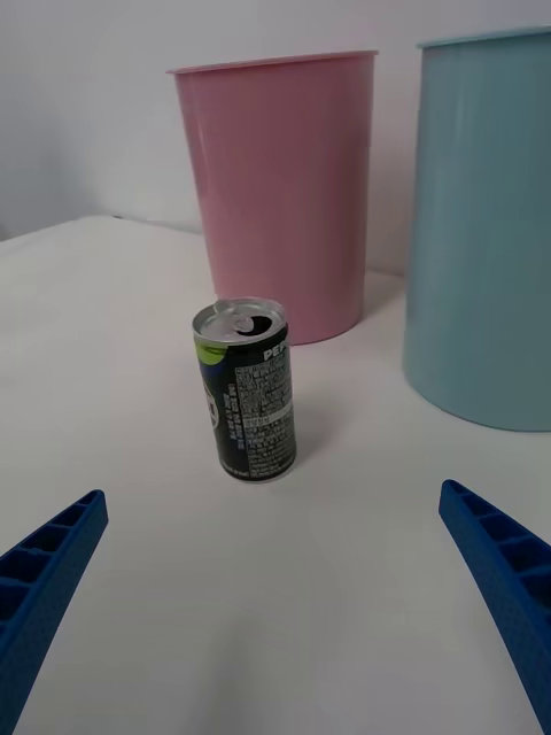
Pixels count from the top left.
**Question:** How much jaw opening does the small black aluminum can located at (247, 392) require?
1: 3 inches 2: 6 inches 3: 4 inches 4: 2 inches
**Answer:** 4: 2 inches

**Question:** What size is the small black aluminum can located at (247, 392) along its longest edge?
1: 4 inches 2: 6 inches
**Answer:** 1: 4 inches

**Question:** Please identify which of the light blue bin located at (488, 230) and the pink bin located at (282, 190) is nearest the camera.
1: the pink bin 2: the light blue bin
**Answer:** 2: the light blue bin

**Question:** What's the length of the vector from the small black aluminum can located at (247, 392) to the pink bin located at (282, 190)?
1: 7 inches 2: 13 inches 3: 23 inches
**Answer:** 1: 7 inches

